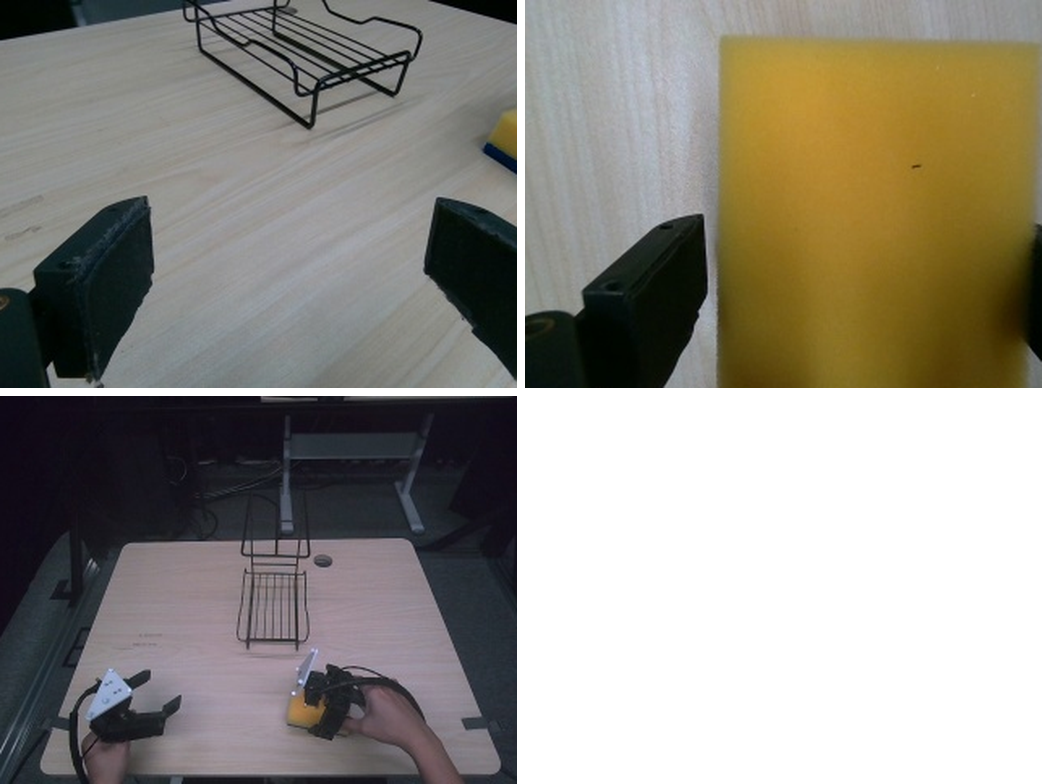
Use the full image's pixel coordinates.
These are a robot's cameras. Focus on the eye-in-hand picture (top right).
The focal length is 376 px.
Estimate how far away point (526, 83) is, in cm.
11.4
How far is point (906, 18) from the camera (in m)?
0.114
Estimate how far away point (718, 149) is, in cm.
11.5
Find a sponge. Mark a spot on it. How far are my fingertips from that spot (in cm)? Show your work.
Where the fingertips would meet: at (841, 228), depth ~ 11.2 cm
Sponge: at (879, 225), depth ~ 8.1 cm
Forward = object depth - fingertip depth = 8.1 - 11.2 = -3.1 cm
Right of the fingertips ~ 0.6 cm
Down from the fingertips ~ -0.3 cm
Distance = sqrt(forward**2 + right**2 + down**2) = sqrt((-3.1)**2 + 0.6**2 + (-0.3)**2) = 3.2 cm
